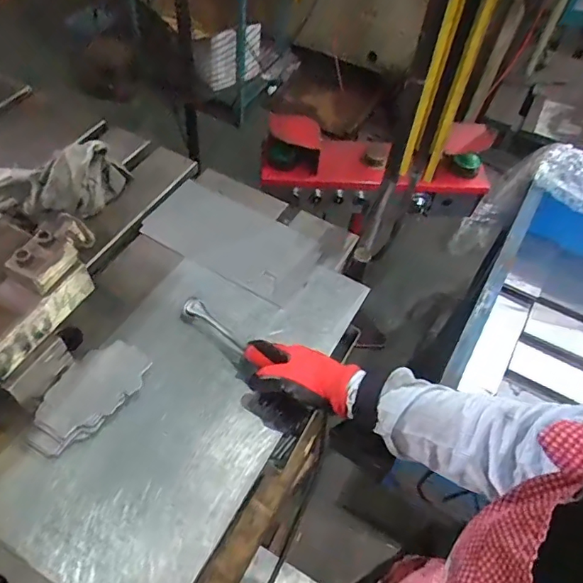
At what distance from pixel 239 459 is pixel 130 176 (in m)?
0.50

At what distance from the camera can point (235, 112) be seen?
2723 millimetres

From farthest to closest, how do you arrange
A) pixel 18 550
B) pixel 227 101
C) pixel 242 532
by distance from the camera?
pixel 227 101 > pixel 242 532 > pixel 18 550

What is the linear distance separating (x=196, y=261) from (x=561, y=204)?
48.07 inches

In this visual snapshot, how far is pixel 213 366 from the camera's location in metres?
0.66

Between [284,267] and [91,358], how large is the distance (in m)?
0.30

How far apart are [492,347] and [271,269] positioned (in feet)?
3.38

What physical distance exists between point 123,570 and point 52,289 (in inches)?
11.86

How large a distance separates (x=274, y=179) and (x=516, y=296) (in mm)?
874

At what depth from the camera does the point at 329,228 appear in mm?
810

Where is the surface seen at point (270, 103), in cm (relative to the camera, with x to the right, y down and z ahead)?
(-11.5, -103.6, 277.7)

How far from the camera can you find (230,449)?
59.3cm

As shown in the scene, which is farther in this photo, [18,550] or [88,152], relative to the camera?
[88,152]

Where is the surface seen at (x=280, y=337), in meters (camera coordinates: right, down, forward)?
(-0.015, 0.063, 0.692)

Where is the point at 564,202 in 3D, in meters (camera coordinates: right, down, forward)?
(0.815, -0.265, 1.503)

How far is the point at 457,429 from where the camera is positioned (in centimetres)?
46.6

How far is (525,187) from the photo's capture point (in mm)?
1520

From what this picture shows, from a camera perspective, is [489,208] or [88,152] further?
[489,208]

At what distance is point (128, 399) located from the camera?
601 mm

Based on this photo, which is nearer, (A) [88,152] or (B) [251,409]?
(B) [251,409]

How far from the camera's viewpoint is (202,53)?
231.2cm

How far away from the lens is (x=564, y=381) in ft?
4.73

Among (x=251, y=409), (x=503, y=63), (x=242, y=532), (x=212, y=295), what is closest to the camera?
(x=251, y=409)
